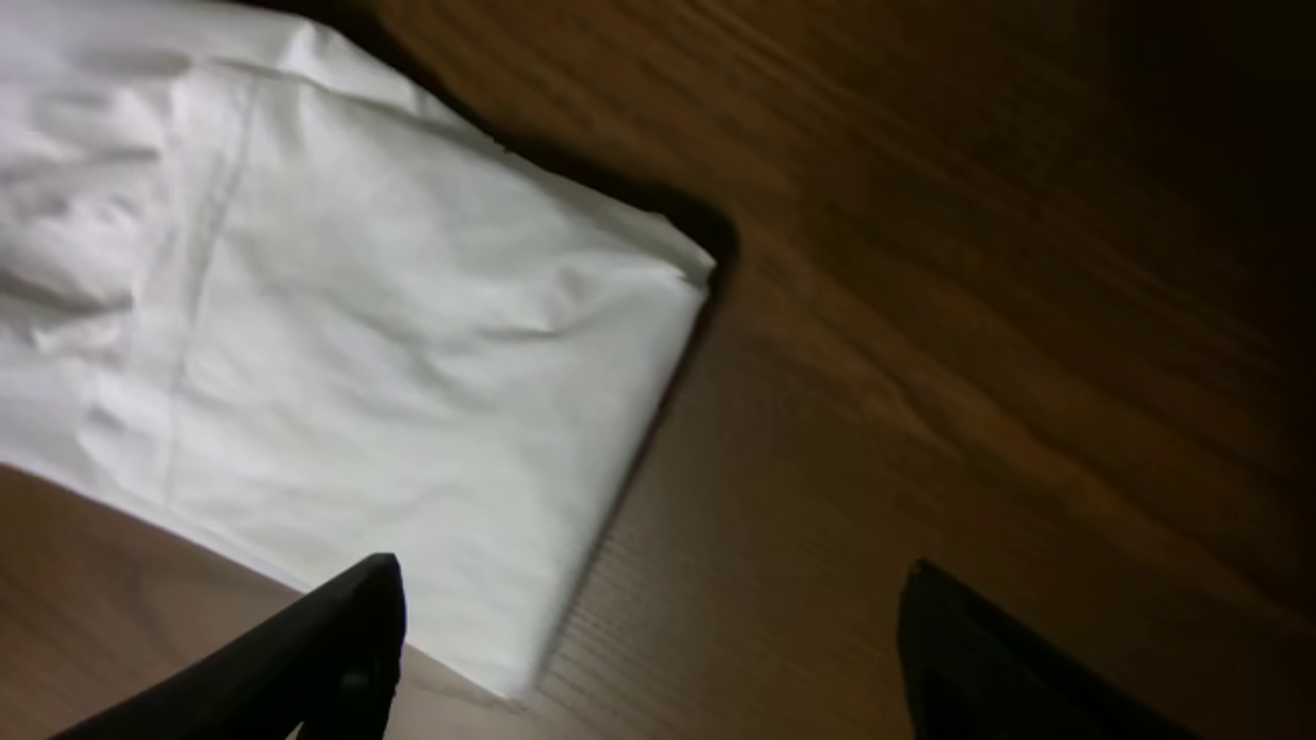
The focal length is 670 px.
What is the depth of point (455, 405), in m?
0.252
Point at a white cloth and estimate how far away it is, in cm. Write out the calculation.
Pixel: (344, 327)
Opposite edges: (176, 531), (392, 73)
Size in pixels = sqrt((392 - 176)^2 + (531 - 73)^2) = 506 px
Actual size ≈ 20.1 cm
Distance from the camera = focal length * actual size / size in pixels = 670 * 20.1 / 506 = 26.6 cm
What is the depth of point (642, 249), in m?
0.239
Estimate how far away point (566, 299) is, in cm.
24.3
